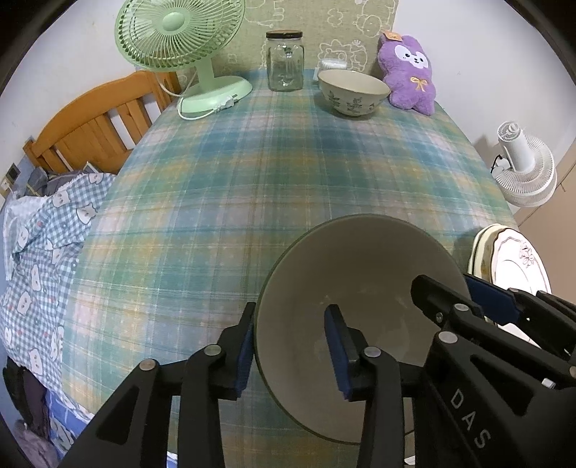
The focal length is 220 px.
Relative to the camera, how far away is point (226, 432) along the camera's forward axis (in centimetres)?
13.7

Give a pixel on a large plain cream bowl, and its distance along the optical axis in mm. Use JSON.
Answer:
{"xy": [360, 281], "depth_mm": 142}

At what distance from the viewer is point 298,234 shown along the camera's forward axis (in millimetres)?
223

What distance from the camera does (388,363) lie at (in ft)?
0.214

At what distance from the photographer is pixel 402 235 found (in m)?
0.123

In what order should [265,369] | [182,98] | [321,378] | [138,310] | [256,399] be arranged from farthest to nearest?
[182,98], [138,310], [256,399], [321,378], [265,369]

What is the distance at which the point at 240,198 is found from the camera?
0.802ft

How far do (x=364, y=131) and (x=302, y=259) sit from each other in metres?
0.302

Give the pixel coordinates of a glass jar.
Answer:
(285, 61)

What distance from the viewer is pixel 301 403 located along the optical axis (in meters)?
0.092

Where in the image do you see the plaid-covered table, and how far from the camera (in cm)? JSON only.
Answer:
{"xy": [252, 173], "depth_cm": 26.2}

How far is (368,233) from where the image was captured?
0.415 feet

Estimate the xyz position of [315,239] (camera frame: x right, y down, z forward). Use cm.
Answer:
(1.4, -0.6, 12.0)

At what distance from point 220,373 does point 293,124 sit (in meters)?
0.351

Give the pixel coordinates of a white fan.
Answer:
(526, 169)

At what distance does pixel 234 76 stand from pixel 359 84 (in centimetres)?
29.8

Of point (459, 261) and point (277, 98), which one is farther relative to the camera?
point (277, 98)

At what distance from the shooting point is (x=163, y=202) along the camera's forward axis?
0.803ft

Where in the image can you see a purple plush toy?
(409,72)

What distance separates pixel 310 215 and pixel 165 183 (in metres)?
0.202

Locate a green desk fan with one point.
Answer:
(180,47)

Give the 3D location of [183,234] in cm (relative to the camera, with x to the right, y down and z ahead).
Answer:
(-11.8, -1.9, 22.3)

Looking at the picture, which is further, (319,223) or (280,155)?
(280,155)
